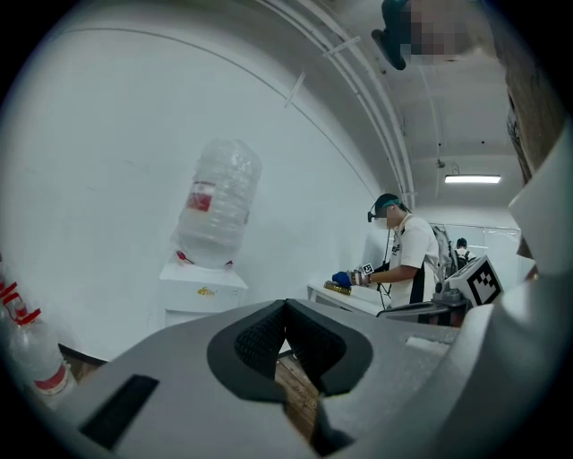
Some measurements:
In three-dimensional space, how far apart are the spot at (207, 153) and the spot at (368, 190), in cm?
About 229.5 centimetres apart.

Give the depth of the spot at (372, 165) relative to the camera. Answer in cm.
Its depth is about 214.1 centimetres.

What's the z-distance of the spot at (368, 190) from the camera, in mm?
Somewhere near 1985 millimetres.

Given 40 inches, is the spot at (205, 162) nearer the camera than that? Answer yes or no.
yes

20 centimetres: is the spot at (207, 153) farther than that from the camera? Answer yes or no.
yes

